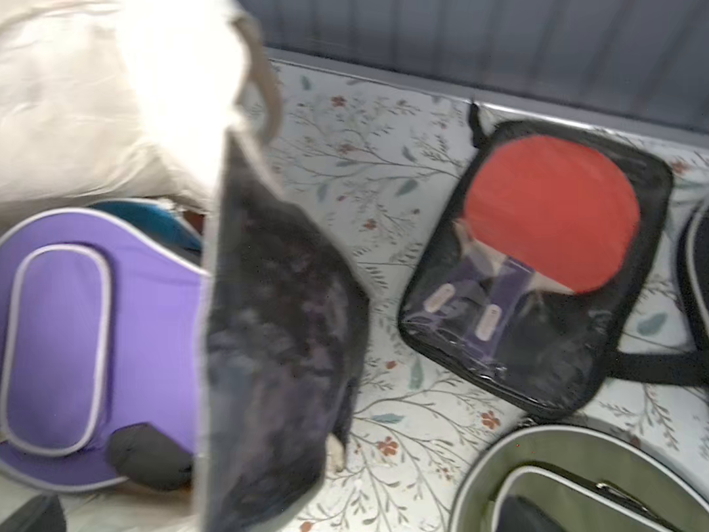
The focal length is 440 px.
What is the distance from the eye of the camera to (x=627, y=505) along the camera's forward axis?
357 mm

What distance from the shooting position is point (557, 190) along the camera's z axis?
467 millimetres

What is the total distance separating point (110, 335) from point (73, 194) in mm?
100

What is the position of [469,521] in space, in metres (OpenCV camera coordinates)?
(0.084, 0.183, 0.356)

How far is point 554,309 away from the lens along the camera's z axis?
417 mm

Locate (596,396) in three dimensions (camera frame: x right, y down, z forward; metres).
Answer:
(0.201, 0.104, 0.413)

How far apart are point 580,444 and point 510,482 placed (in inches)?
2.62

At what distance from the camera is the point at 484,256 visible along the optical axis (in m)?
0.44

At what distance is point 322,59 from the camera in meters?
0.62

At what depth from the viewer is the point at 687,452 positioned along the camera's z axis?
0.39 m

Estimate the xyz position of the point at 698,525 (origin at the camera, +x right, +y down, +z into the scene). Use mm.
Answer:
(242, 174, 358)

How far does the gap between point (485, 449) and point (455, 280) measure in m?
0.14

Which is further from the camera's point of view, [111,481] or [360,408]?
[360,408]

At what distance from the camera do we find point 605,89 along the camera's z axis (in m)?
0.53

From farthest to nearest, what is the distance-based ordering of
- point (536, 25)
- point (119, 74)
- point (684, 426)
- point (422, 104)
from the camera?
point (422, 104) → point (536, 25) → point (684, 426) → point (119, 74)

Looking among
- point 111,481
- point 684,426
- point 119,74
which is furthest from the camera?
point 684,426

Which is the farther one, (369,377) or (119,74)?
(369,377)

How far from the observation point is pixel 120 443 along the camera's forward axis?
11.56 inches

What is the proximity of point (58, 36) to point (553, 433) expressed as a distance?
0.43 metres

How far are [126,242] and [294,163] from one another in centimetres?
27.1

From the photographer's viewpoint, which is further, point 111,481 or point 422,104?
point 422,104

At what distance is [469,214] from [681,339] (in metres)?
0.20

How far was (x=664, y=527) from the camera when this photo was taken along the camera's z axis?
1.155 feet
